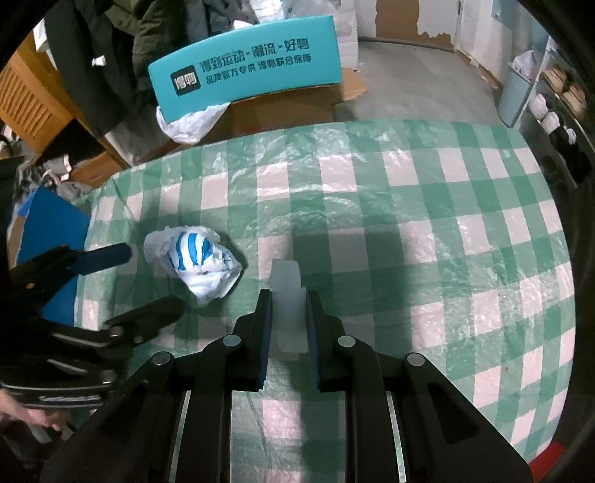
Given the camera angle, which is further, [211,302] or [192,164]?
[192,164]

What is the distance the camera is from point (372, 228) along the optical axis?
179 millimetres

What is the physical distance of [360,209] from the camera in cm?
18.5

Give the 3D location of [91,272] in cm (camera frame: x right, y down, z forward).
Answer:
(-15.9, 2.6, 13.3)

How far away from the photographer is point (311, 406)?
0.142 metres

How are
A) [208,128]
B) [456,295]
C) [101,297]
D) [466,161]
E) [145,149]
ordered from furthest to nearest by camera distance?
[145,149] > [208,128] > [101,297] > [466,161] > [456,295]

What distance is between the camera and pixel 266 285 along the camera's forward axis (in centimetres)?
18.4

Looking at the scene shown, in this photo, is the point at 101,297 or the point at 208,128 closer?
the point at 101,297

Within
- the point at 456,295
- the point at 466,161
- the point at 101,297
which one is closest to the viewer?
the point at 456,295

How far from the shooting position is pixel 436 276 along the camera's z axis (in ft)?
0.509

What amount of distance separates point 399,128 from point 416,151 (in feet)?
0.093

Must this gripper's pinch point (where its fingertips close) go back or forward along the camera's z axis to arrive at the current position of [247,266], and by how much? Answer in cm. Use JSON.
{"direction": "forward", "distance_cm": 6.2}

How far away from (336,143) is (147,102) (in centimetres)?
49.7

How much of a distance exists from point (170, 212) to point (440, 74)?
4.370ft

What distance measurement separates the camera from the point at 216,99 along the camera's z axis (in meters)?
0.344

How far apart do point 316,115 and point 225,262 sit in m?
0.406

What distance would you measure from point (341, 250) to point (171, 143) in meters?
0.696

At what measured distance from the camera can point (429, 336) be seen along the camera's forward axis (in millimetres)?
142

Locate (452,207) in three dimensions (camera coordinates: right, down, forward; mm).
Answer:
(147, -30, 165)

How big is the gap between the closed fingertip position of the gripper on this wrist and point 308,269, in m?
0.056

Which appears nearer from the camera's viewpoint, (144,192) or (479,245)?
(479,245)

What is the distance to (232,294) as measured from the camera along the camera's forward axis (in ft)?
0.611

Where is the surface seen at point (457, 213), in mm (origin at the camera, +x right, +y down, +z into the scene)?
(151, -24, 163)

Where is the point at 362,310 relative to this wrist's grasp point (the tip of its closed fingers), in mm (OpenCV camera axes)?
(55, 17, 34)

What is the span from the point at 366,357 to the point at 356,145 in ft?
0.599

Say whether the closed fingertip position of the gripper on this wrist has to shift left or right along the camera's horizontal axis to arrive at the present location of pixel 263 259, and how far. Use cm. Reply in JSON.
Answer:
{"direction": "left", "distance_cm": 2.1}

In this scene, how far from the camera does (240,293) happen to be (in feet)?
0.607
